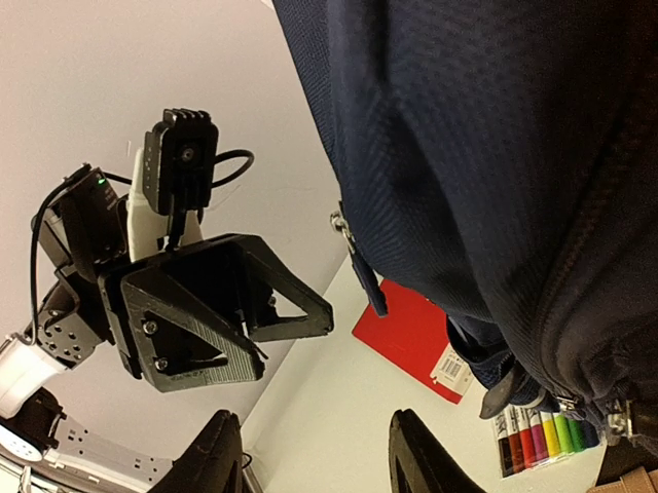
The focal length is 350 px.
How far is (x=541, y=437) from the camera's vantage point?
0.26 meters

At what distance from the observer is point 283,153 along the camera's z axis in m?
0.64

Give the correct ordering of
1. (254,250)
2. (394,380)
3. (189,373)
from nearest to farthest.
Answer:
(189,373)
(254,250)
(394,380)

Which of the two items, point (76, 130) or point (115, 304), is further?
point (76, 130)

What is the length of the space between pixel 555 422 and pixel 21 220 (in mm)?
774

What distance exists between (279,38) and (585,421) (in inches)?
29.35

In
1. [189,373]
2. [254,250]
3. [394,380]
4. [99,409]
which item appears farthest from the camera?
[99,409]

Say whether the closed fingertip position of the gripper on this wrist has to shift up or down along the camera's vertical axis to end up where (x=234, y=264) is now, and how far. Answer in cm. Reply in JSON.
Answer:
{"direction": "up", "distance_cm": 4.1}

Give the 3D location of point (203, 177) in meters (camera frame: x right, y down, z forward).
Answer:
(-0.064, -0.038, 0.183)

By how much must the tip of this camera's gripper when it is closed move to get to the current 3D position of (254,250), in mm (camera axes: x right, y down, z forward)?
(-41, -50, 108)

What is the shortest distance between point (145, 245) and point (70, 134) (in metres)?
0.46

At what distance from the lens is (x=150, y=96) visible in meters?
0.52

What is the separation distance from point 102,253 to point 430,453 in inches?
9.21

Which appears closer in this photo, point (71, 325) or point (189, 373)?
point (189, 373)

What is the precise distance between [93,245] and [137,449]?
59.5cm

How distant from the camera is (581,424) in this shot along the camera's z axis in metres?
0.23

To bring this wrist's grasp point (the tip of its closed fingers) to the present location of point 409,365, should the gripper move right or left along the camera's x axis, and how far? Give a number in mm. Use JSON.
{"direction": "right", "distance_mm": 113}

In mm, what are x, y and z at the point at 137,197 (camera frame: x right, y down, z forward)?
(-103, -28, 178)

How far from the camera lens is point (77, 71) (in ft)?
1.48

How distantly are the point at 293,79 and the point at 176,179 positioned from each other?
0.54m

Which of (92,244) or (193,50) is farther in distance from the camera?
(193,50)

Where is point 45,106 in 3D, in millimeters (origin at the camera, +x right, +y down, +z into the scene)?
(-462, -236, 435)

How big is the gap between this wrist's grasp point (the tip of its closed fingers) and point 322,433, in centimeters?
46.0

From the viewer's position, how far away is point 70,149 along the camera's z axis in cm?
47.2

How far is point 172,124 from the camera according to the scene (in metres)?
0.15

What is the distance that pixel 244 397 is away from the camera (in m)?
0.68

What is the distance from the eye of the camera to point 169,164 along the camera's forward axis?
163 mm
